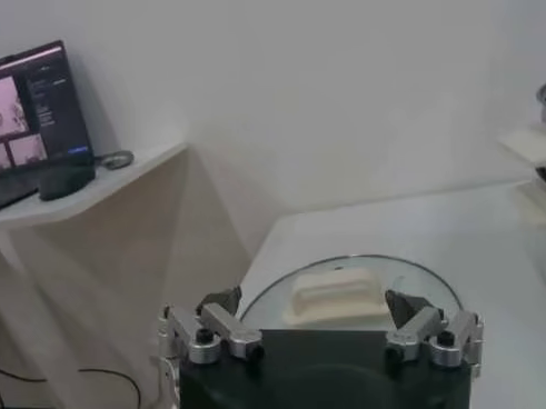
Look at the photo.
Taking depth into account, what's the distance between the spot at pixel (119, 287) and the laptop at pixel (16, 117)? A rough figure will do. ~0.49 m
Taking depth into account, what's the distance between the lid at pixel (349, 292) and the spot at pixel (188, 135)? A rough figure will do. ~0.54 m
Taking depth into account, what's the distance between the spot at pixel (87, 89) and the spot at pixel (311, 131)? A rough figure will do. ~0.51 m
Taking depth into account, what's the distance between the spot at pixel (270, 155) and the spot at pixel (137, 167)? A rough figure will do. ~0.26 m
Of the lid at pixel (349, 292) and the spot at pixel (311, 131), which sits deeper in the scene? The spot at pixel (311, 131)
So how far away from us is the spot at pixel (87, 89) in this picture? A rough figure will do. ~0.83 m
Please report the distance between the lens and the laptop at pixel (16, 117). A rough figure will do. ~0.85 m
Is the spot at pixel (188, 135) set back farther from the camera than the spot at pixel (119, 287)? No
